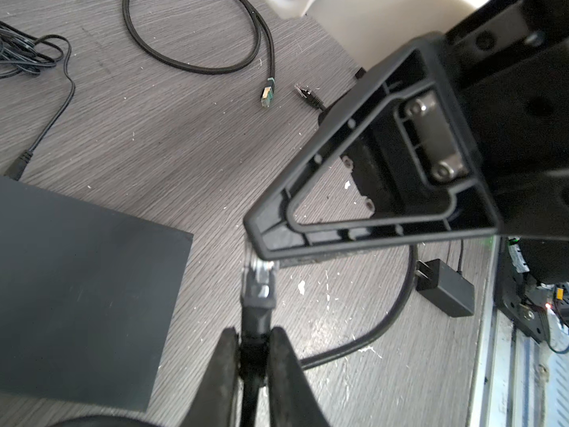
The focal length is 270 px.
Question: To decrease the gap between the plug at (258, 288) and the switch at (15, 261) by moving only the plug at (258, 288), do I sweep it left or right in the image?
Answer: left

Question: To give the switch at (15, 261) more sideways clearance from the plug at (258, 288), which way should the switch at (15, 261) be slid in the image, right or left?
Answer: left

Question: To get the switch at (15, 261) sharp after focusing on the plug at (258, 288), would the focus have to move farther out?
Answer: yes

